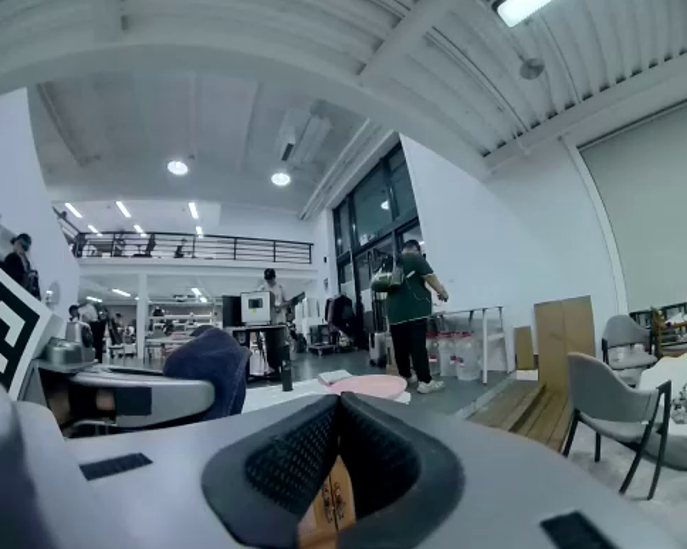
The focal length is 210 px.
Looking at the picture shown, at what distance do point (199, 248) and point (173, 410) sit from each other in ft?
22.972

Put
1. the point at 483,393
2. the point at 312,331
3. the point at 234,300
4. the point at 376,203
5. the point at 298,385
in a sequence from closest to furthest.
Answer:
the point at 298,385, the point at 483,393, the point at 234,300, the point at 376,203, the point at 312,331

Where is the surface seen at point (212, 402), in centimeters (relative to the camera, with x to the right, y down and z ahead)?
(-10.2, 9.8, 13.5)

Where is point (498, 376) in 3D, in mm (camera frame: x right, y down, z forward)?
(1675, 1070, 1869)

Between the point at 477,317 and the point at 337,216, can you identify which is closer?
the point at 477,317

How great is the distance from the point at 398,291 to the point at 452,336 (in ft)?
2.995

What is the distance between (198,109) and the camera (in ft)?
12.136

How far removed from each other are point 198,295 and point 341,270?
434.7 centimetres

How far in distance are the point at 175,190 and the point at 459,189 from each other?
290.85 inches

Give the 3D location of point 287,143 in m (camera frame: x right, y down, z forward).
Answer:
(-1.274, -3.023, 4.506)

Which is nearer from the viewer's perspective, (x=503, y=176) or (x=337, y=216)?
(x=503, y=176)

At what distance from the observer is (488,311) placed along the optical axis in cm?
225.2

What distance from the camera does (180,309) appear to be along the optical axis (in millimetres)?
5235

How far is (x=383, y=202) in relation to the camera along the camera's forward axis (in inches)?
193.75

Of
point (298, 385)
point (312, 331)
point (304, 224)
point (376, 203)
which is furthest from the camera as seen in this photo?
point (304, 224)

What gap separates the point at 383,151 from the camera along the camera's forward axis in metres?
4.709

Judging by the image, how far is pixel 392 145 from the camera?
4560 millimetres

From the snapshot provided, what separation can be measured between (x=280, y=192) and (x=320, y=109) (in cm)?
312.4

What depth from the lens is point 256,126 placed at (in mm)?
4541

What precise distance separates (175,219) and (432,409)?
785.5 cm

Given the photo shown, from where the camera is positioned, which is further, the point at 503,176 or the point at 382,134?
the point at 382,134

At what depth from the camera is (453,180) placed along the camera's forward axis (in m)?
2.985

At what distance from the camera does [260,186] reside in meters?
6.502
